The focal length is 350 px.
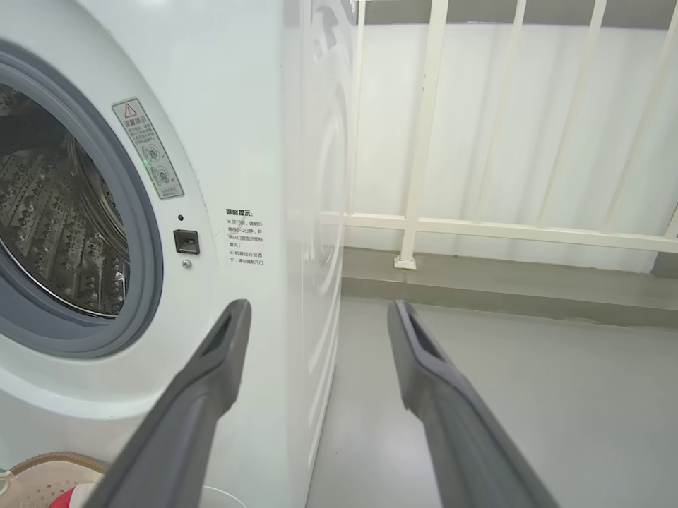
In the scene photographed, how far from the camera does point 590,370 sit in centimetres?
87.1

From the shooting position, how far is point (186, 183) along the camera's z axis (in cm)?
27.2

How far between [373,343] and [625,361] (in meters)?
0.626

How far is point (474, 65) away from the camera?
0.979 m

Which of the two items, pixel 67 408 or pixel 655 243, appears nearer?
pixel 67 408

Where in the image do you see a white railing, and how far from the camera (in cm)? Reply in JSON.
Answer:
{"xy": [527, 231], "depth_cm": 106.5}

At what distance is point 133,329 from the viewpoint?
0.343m

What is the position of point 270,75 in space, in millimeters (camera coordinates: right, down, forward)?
(-45, -115, 219)

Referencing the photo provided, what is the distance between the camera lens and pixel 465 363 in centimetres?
87.1

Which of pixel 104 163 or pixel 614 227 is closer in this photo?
pixel 104 163

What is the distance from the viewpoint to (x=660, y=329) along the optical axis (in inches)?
40.92

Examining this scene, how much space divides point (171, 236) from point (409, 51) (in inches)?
36.24

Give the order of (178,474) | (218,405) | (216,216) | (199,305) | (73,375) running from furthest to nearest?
(73,375), (199,305), (216,216), (218,405), (178,474)

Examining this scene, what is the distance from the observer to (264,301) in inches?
11.33

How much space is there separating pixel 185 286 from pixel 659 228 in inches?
53.81

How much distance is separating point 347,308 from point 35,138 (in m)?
0.801

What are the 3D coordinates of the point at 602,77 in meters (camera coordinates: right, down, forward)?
(0.711, -0.476, 0.967)

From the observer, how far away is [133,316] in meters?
0.334
